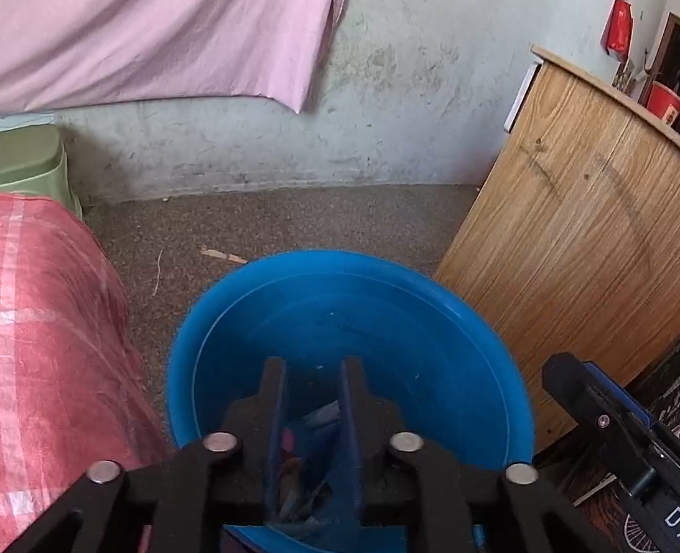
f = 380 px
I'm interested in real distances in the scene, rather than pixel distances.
point (616, 403) to point (374, 289) dist: 26 cm
point (519, 321) to point (499, 311) dist: 4 cm
point (188, 359) to point (115, 55) dist: 80 cm
